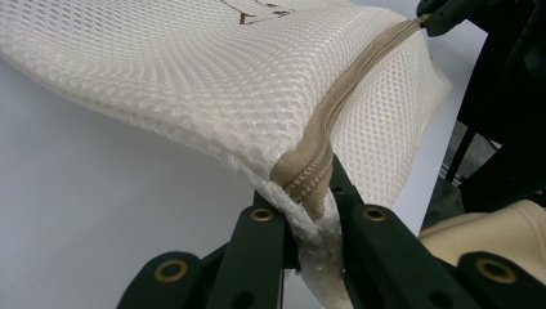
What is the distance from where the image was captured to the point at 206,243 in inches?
4.85

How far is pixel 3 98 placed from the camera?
12.7 centimetres

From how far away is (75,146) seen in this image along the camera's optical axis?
126 mm

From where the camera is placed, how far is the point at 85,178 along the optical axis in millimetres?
121

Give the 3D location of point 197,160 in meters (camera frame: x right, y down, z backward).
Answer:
(-0.039, 0.003, -0.143)

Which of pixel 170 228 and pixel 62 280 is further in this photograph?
pixel 170 228

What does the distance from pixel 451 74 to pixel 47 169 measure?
0.34 metres

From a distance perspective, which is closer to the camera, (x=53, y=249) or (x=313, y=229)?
(x=313, y=229)

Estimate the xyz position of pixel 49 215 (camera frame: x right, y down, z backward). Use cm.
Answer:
(-8.8, 2.4, -10.9)

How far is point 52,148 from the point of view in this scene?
122mm

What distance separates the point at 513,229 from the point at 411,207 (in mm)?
98

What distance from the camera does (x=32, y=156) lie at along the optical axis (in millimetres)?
119

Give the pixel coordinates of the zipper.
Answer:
(334, 116)

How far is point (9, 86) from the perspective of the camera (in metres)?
0.13

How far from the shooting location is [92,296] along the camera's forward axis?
0.330 feet

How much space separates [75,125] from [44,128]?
12 millimetres

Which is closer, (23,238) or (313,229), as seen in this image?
(313,229)
